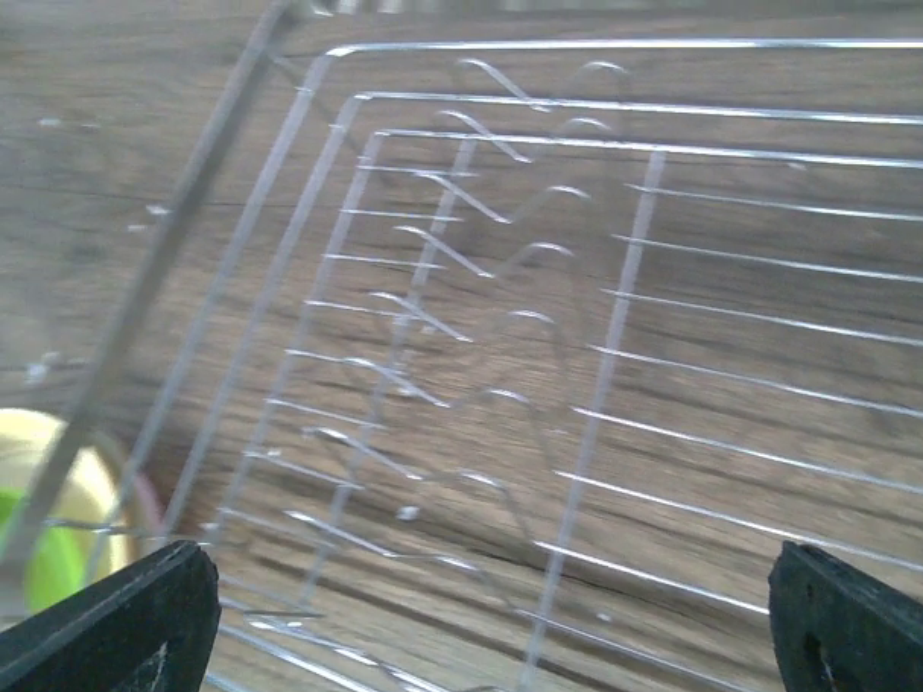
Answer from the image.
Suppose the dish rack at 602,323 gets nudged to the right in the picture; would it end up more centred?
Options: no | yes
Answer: no
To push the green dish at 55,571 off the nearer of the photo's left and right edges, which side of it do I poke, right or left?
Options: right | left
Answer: right
